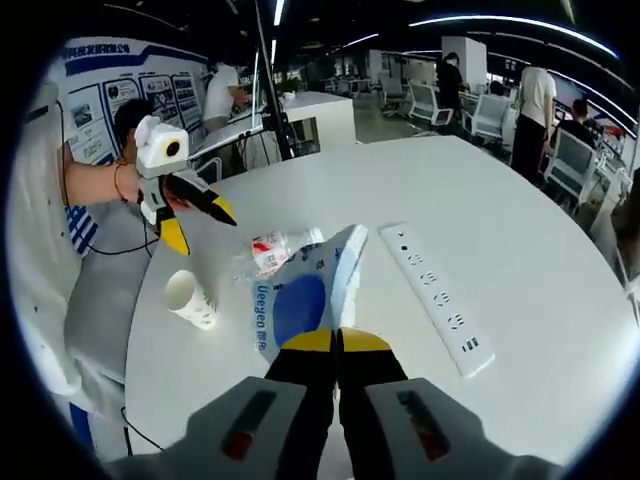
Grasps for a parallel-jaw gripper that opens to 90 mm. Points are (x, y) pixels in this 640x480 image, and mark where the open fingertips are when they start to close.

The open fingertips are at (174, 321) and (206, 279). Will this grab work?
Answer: Yes

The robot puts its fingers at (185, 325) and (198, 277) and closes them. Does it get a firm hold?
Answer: Yes

